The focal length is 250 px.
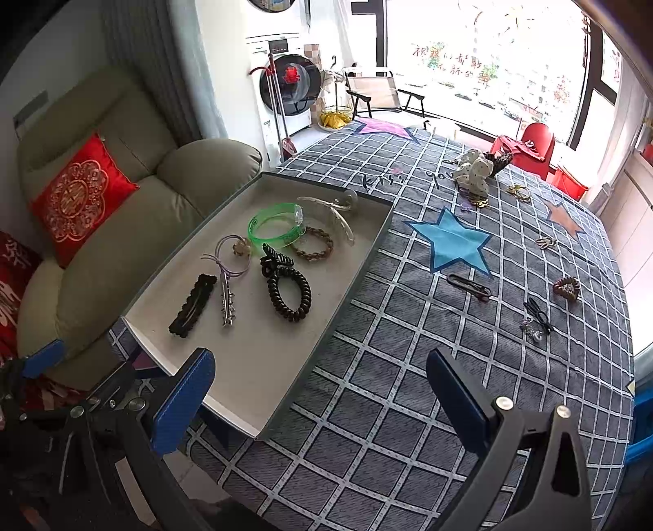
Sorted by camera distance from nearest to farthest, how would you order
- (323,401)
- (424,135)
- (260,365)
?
(323,401) → (260,365) → (424,135)

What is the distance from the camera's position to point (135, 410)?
5.9 cm

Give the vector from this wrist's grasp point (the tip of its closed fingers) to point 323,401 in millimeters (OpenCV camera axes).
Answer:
(2, 68, 68)

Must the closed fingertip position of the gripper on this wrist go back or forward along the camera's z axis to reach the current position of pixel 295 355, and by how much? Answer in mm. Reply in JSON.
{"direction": "forward", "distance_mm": 93}

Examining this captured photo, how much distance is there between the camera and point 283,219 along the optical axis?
1.086 ft

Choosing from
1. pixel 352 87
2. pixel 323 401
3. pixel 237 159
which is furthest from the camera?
pixel 352 87

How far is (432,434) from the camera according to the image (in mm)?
169

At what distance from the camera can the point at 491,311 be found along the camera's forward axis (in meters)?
0.232

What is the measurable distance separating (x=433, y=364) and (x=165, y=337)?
10.32 inches

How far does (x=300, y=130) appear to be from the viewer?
72.40 inches

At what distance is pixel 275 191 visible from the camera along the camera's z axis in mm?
360

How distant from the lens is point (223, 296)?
253mm

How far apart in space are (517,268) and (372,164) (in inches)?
11.83

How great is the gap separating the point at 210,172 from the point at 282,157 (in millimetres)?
896

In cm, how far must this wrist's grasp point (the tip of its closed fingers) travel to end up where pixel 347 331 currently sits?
11.1

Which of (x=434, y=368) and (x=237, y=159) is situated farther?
(x=237, y=159)

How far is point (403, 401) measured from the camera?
0.191m

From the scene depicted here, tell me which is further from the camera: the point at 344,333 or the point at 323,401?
the point at 344,333

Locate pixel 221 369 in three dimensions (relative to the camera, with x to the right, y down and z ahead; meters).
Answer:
(-0.093, 0.086, 0.216)

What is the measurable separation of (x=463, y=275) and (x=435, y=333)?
0.296 ft

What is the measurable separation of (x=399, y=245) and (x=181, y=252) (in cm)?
27.1

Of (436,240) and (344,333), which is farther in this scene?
(436,240)

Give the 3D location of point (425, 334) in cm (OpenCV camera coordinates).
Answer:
(10.3, 5.4, 22.6)

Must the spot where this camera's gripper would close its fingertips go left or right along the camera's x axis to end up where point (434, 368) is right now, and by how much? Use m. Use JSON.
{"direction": "right", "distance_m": 0.049}

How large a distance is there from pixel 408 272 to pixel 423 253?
0.036m

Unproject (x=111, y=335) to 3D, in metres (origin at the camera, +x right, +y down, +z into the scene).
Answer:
(-0.276, 0.075, 0.241)

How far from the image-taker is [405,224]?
317mm
